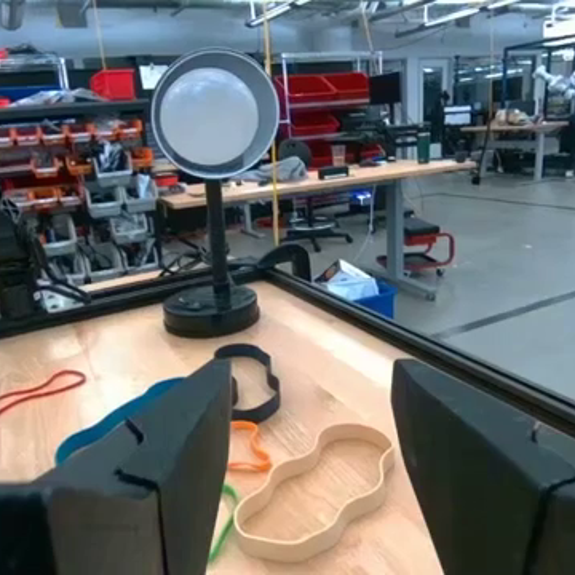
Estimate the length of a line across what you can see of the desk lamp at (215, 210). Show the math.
True size ≈ 31.7 cm
Edge pixels: (215, 48), (215, 336)
Size in the image = 336 - 48 = 288 px
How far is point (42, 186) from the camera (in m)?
2.206
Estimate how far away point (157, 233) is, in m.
2.386
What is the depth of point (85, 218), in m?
2.274
